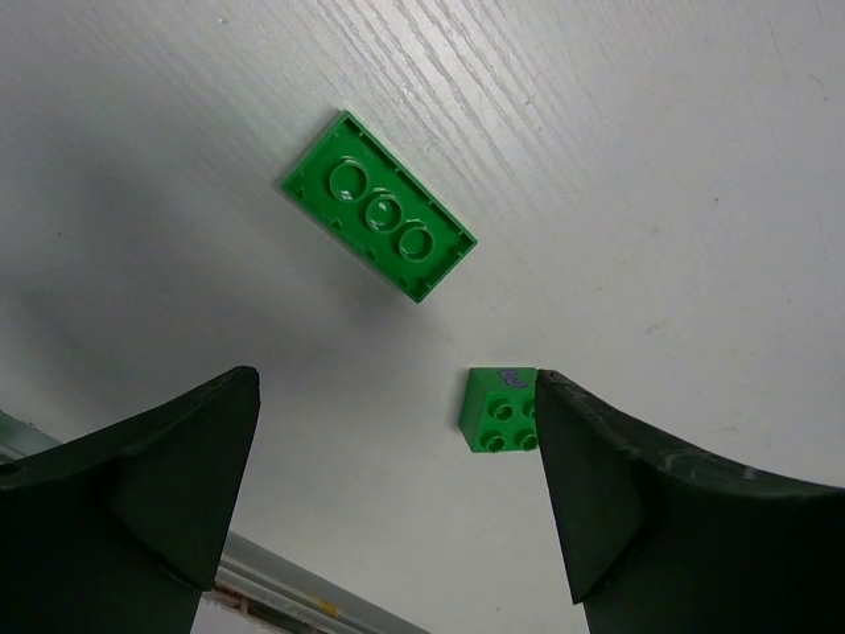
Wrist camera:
Are the gripper fingertips closer than 3 cm to the green brick @ (350, 184)? Yes or no?
=> No.
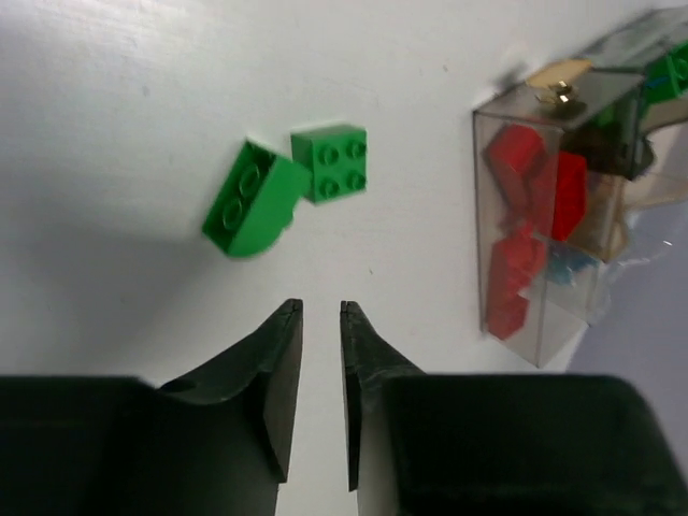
Are the gripper fingertips closer than 15 cm to the small green brick @ (333, 151)? Yes or no?
=> Yes.
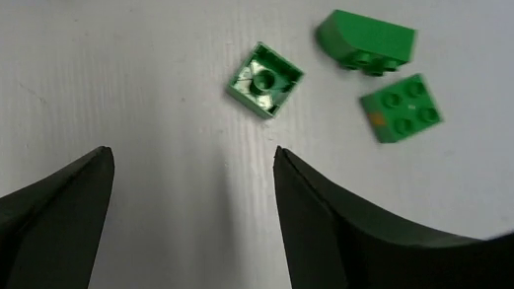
Are the gripper fingertips closer than 7 cm to the small green brick @ (264, 79)? Yes or no?
=> No.
